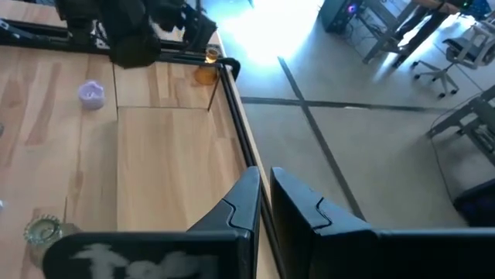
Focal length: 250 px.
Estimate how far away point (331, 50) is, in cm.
307.7
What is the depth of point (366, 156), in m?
2.095
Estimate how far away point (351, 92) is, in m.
2.631
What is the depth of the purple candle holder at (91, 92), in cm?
56.9
